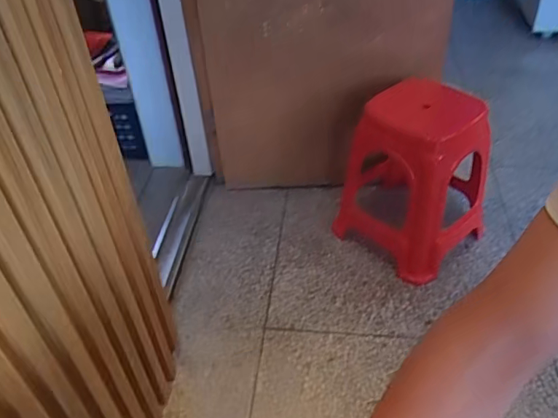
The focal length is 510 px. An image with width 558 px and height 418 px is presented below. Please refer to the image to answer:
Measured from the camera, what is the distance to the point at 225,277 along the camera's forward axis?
1.80 meters

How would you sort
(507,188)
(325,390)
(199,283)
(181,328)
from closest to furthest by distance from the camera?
(325,390) → (181,328) → (199,283) → (507,188)

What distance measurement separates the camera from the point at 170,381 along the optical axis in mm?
1449

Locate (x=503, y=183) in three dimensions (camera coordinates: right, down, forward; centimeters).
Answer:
(89.1, -10.3, 204.0)

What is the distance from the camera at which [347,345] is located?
1524 millimetres

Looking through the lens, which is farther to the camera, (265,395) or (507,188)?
(507,188)

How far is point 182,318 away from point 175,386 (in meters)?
0.23

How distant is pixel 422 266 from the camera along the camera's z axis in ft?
5.36

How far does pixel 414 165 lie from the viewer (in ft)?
4.83

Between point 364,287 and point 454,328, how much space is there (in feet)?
4.57

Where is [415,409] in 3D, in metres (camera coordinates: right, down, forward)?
(0.090, 0.132, 0.338)

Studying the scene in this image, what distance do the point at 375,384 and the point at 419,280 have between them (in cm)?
40.1

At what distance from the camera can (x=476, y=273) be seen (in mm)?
1724

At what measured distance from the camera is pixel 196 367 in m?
1.50

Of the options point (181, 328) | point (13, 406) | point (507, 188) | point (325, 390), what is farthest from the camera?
point (507, 188)

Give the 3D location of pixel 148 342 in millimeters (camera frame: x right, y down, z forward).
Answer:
(-346, 354, 1360)

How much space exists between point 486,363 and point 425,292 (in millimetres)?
1386

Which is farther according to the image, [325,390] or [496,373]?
[325,390]

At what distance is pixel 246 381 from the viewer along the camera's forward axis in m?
1.45

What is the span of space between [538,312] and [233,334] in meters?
1.38

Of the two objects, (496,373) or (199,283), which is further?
(199,283)

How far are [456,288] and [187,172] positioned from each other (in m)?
1.27

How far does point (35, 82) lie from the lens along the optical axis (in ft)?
2.50
